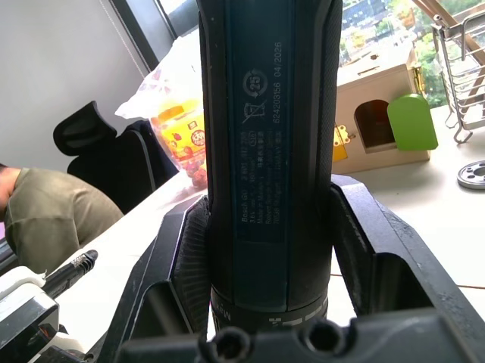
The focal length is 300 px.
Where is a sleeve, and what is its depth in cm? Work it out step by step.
Location: (44, 242)
Opposite edges: (15, 248), (77, 242)
Apparent span = √((77 - 15)² + (248 - 242)²) = 62 px
Physical span ≈ 16.9 cm
Depth = focal length · physical span / apparent span = 300 · 16.9 / 62 = 81.8 cm
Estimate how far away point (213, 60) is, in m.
0.07
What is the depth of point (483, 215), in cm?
26.6
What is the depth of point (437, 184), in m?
0.33
